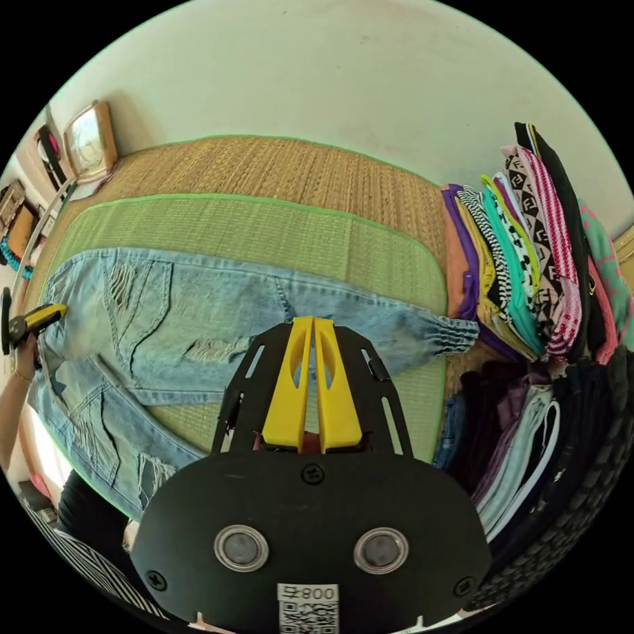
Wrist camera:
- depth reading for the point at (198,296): 20 centimetres
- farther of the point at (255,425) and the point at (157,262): The point at (157,262)
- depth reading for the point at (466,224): 23 centimetres
